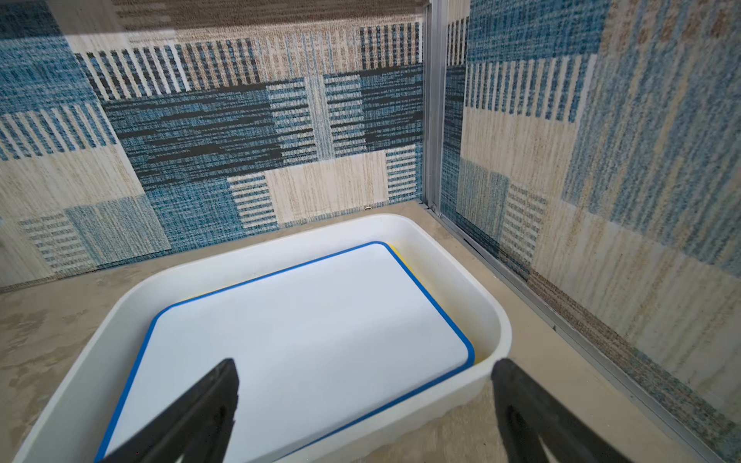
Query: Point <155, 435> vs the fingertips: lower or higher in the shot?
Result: lower
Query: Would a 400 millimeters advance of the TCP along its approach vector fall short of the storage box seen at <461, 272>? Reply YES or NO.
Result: NO
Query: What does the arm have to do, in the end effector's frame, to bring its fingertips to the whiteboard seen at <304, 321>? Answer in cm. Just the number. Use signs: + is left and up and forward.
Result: (7.3, -13.3, 15.9)
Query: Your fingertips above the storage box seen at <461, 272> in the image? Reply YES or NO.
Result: NO
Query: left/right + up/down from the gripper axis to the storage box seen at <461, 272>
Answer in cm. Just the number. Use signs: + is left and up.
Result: (-9.7, -7.1)
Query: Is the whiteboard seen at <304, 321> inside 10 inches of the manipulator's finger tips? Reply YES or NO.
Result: YES
